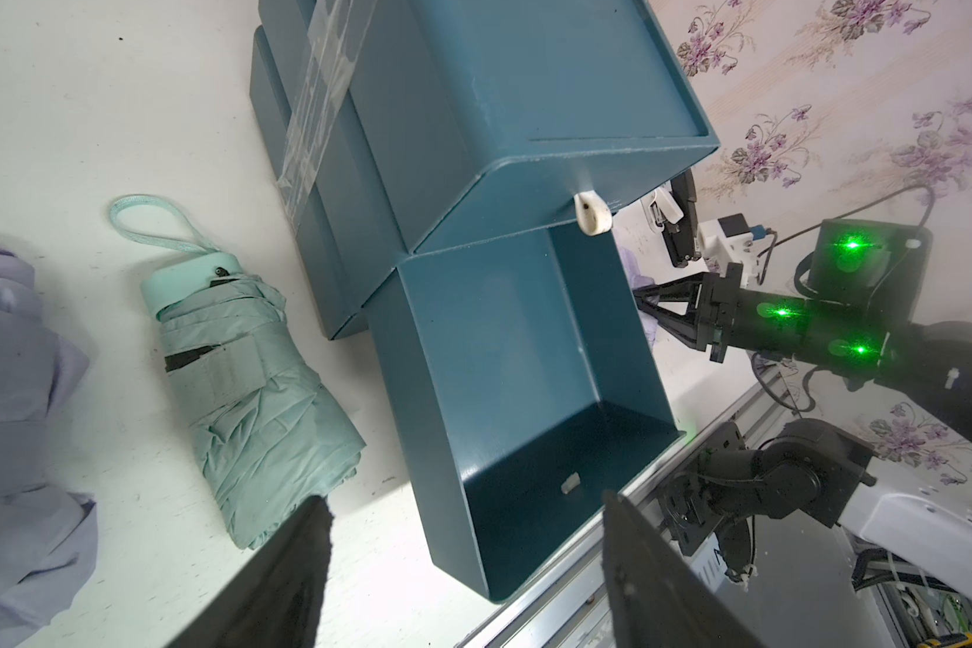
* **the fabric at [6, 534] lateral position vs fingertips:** 7.7 inches left
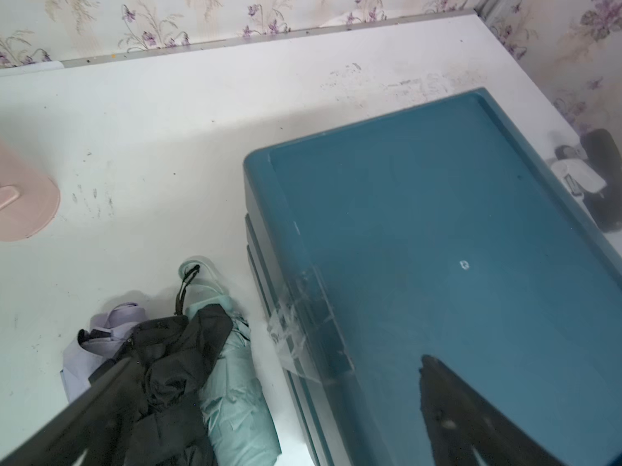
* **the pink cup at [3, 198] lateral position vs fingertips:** 11.7 inches left
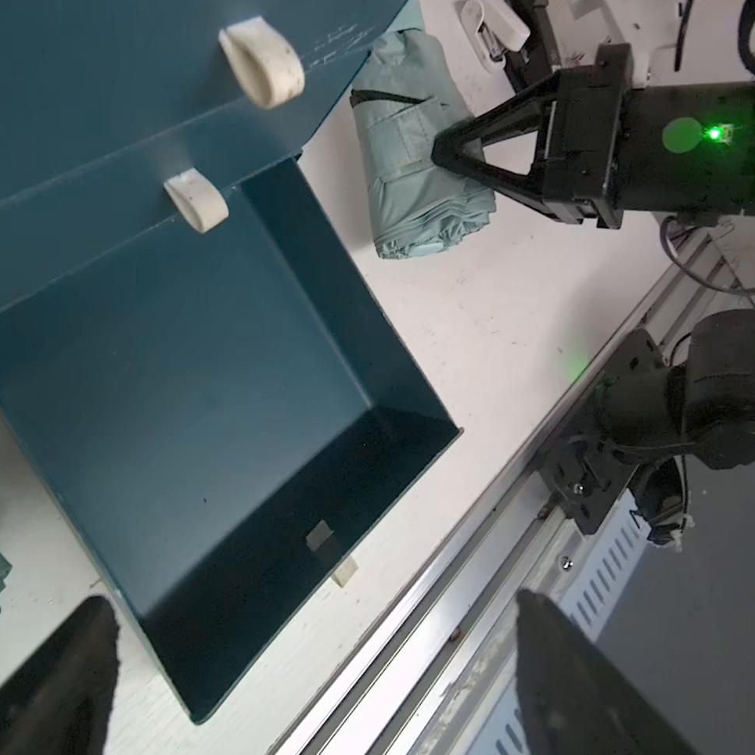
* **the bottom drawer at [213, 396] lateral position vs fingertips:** 2.6 inches left
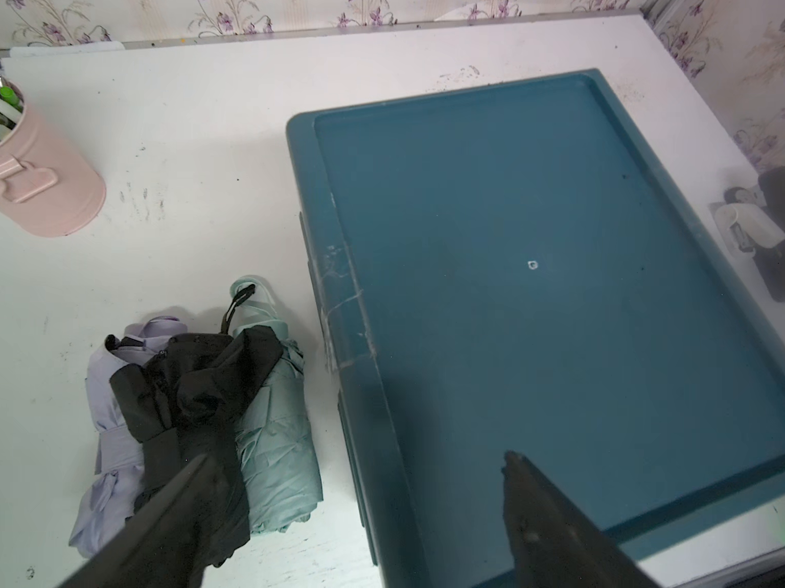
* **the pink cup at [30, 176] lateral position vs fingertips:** 12.1 inches left
